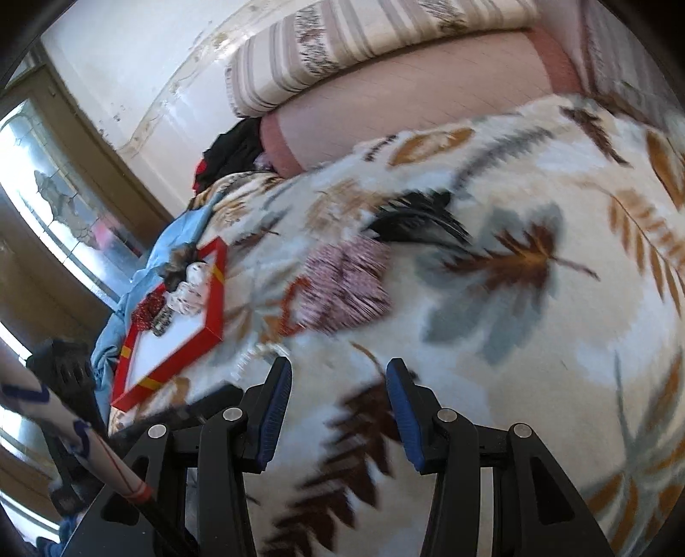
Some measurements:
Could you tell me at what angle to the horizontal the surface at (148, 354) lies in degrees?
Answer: 3
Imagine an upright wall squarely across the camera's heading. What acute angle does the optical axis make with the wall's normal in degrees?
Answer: 39
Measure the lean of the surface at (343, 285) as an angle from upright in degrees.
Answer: 81
